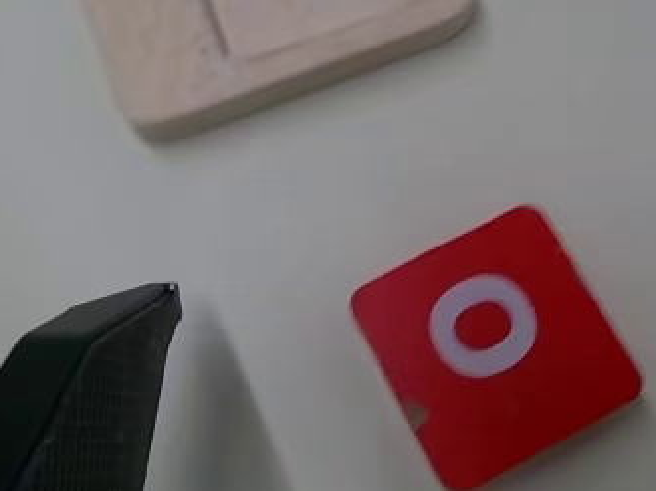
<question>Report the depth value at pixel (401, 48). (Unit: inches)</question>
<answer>~5.2 inches</answer>
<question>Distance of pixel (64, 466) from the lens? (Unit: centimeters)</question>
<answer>~6.8 centimeters</answer>
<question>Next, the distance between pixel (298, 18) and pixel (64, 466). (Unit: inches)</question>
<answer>~3.5 inches</answer>
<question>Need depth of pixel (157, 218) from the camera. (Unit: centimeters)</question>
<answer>~12.7 centimeters</answer>
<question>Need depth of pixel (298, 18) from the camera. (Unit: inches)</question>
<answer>~5.2 inches</answer>
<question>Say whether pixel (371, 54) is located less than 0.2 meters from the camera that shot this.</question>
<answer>yes</answer>
